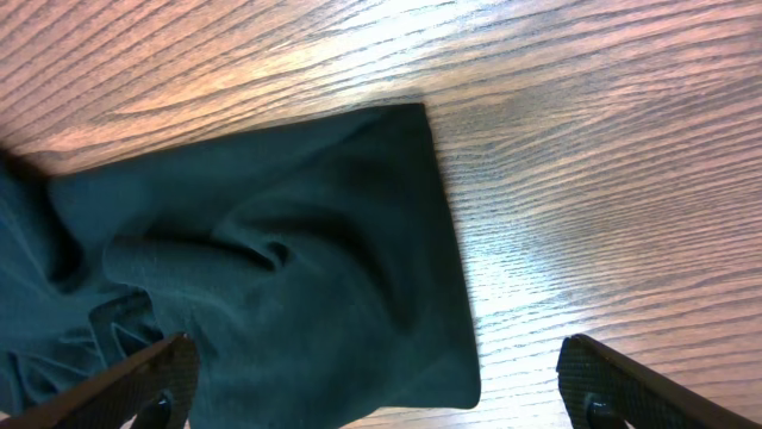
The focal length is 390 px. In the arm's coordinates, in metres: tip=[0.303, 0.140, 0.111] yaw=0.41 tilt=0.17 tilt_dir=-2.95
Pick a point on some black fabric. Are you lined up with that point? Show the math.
Black fabric: at (260, 240)
Spot straight below the gripper: (415, 197)
Error right in the image ≈ -0.083 m
Error up in the image ≈ -0.026 m
Image right, in the arm's axes = (cos(yaw), sin(yaw)) = (cos(0.41), sin(0.41)) = (0.917, 0.399)
Image up, in the arm's axes = (-sin(yaw), cos(yaw)) = (-0.399, 0.917)
Move = error right * image right + error up * image up = -0.083 * (0.917, 0.399) + (-0.026) * (-0.399, 0.917) = (-0.066, -0.057) m
Goal = tip + move = (0.303, 0.140) + (-0.066, -0.057) = (0.237, 0.083) m
Distance to move = sqrt((-0.066)^2 + (-0.057)^2) = 0.087 m
Lined up (within 0.02 m)? 0.087 >= 0.02, so no
